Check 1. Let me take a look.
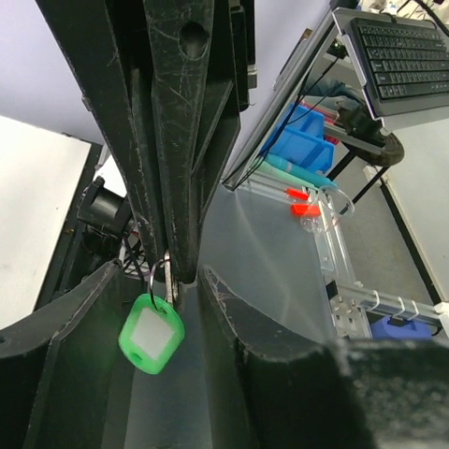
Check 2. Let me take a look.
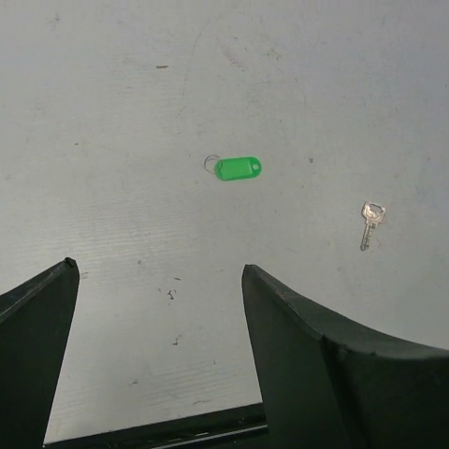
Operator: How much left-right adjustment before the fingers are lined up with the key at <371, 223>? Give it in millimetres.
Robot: 207 to the right
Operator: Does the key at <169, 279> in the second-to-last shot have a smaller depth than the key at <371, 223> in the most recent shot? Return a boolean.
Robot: True
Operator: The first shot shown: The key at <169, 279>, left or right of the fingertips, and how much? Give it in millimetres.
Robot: 5 to the right
